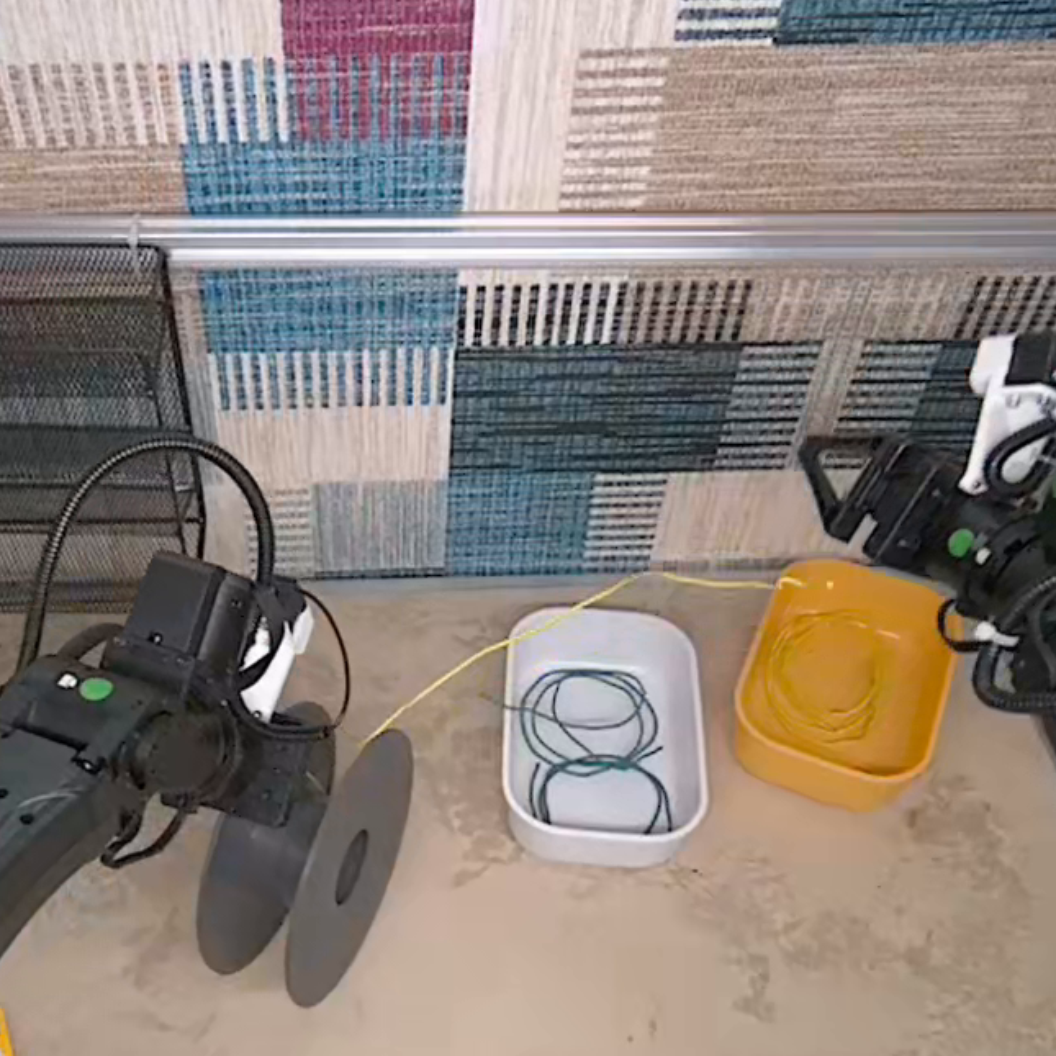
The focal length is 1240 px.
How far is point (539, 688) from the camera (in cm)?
113.9
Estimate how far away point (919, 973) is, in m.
0.972
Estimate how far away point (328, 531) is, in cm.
123.6
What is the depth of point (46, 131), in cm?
91.9
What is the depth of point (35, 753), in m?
0.557
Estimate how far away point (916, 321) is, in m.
1.078
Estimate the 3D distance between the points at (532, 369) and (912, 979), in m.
0.600
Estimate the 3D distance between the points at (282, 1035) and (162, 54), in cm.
71.7
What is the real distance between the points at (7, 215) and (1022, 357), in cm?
72.1
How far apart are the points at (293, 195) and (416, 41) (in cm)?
14.9
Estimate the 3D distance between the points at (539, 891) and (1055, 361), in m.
0.529
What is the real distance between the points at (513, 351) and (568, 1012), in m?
0.562
